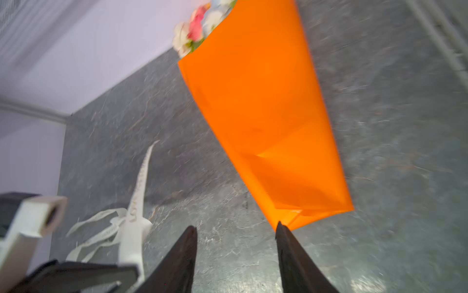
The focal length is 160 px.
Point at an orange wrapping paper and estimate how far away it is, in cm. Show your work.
Pixel: (249, 74)
Opposite edges: (231, 12), (292, 229)
Span in the image = sqrt((292 - 231)^2 + (229 - 12)^2) = 225 px
Real span: about 41.3 cm
Depth = focal length * real span / span in the image = 160 * 41.3 / 225 = 29.4 cm
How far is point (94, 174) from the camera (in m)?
0.542
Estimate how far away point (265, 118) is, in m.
0.281
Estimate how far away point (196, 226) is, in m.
0.350
